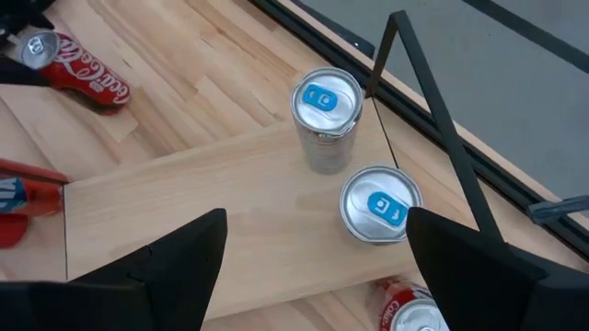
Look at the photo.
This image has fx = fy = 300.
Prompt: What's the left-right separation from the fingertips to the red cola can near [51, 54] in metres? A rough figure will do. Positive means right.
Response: -0.28

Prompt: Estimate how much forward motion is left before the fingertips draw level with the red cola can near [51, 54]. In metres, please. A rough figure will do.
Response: 0.26

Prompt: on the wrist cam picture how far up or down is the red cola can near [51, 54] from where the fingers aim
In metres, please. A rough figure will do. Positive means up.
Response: 0.06

